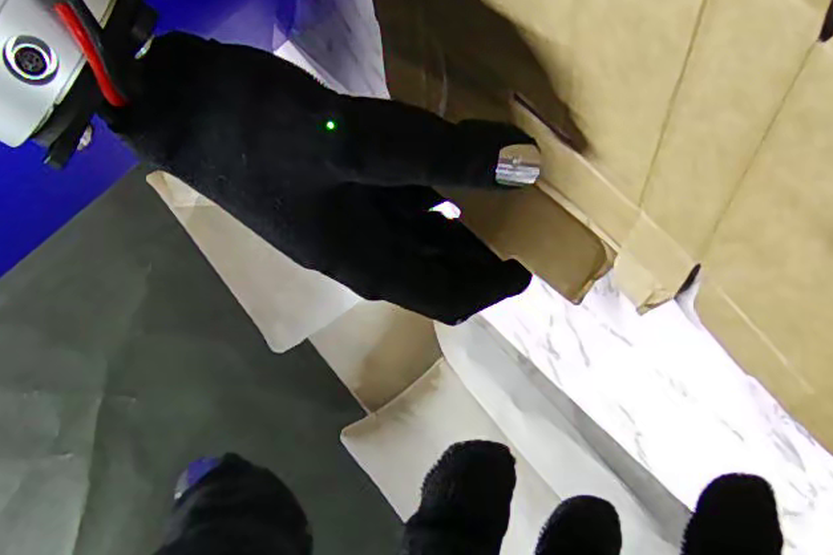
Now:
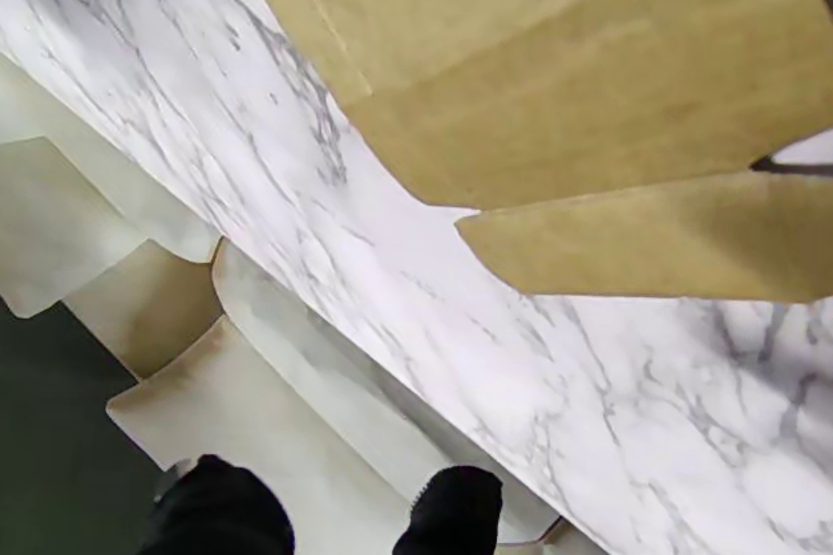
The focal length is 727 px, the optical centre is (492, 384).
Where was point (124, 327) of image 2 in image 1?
[357, 364]
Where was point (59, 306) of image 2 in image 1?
[306, 343]
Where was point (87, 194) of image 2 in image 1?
hidden
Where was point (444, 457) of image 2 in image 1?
[641, 507]
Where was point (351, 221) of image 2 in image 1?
[613, 323]
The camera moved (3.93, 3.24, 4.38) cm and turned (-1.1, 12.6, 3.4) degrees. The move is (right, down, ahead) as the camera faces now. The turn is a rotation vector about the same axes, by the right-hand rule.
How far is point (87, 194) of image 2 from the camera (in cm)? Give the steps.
Same point in image 1: hidden, so can't triangulate
Depth by eye ~ 75.7 cm
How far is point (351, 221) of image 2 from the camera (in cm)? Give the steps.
Same point in image 1: (613, 323)
Lens distortion: small
With the camera's turn undone = (613, 323) rotated by (1.1, -12.6, -3.4) degrees = (448, 307)
Disparity in x = 448 - 351 = 97 px
Pixels from centre = 448 - 492 = -44 px
Depth = (focal length * move right - pixels from centre * move ahead) / disparity = (727 * 3.93 - (-44) * 4.38) / 97 = (2857.11 - (-192.72)) / 97 = 3049.83 / 97 = 31.4 cm
